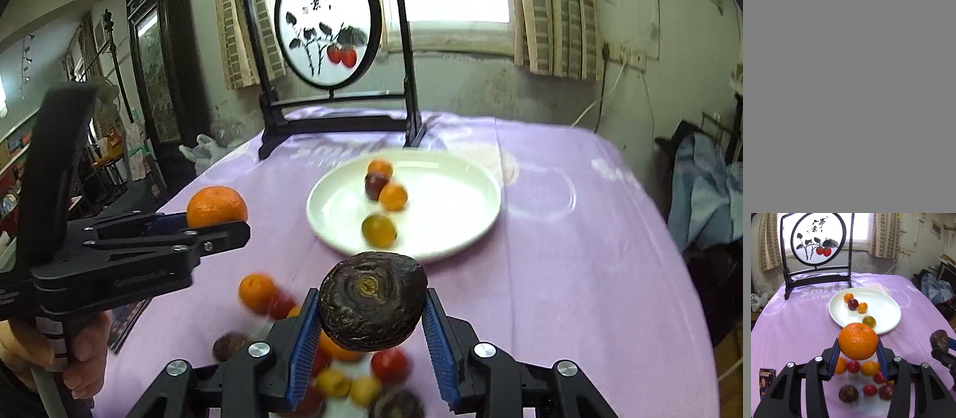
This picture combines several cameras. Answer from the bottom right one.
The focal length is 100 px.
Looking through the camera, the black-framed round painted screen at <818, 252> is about 36 centimeters away.
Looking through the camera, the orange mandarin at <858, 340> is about 9 centimeters away.
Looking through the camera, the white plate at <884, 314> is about 34 centimeters away.
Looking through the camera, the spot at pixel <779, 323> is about 29 centimeters away.
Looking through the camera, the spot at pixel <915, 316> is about 34 centimeters away.
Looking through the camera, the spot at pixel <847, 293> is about 37 centimeters away.
